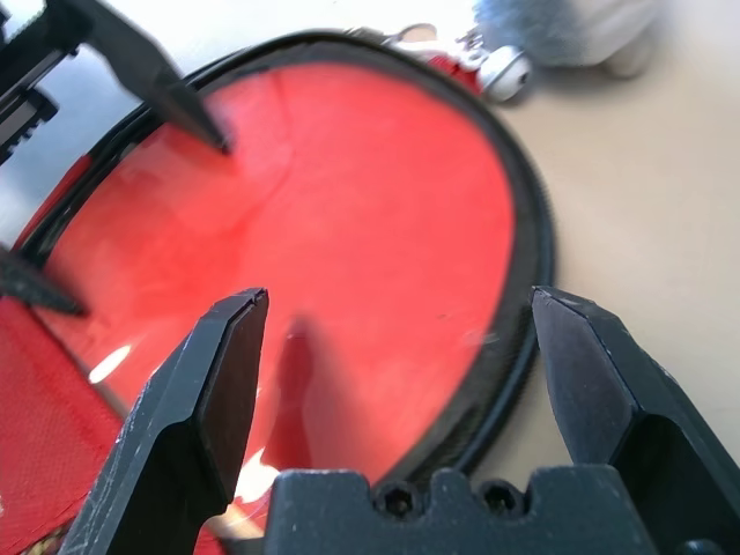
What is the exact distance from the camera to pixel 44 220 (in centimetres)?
18.3

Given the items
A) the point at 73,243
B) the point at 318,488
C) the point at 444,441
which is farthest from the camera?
the point at 73,243

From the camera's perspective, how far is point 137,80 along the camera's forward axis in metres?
0.168

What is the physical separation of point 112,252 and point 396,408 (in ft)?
0.408

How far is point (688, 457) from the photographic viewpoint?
0.070 m

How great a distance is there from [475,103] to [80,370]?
6.93 inches

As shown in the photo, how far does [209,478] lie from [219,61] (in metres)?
0.187

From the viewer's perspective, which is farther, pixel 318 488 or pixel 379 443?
pixel 379 443

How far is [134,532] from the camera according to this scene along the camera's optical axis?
0.063 m

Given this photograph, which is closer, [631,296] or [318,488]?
[318,488]

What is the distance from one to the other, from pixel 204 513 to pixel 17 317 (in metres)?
0.131

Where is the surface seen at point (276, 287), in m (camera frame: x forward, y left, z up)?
(0.159, 0.030, -0.003)

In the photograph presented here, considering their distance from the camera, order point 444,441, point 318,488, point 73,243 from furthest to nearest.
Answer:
point 73,243
point 444,441
point 318,488

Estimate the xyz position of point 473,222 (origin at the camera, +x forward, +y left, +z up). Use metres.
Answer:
(0.158, -0.038, 0.019)

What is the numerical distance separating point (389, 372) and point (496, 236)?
59mm

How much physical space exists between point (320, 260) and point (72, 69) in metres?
0.186

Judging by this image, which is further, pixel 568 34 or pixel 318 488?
pixel 568 34

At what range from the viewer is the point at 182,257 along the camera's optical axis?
0.558ft

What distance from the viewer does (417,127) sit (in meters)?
0.177

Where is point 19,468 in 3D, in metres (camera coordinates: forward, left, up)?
(0.145, 0.110, -0.061)

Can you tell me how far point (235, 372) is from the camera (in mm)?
96

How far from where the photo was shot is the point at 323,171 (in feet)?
0.574

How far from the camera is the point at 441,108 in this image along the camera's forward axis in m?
0.179
